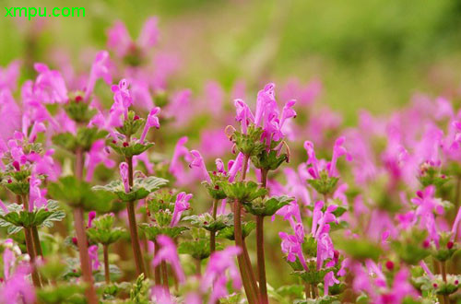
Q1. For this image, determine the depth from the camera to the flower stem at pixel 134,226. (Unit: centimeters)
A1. 34.4 centimetres

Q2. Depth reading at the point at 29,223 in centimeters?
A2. 33.4 centimetres

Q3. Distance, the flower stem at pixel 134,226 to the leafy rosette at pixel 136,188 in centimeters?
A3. 1.7 centimetres

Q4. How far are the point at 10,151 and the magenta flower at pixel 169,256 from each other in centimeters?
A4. 8.4 centimetres

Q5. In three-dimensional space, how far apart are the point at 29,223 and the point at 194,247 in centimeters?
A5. 5.9 centimetres

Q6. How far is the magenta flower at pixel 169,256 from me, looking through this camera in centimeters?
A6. 29.9 centimetres

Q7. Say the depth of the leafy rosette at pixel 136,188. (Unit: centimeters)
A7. 33.3 centimetres

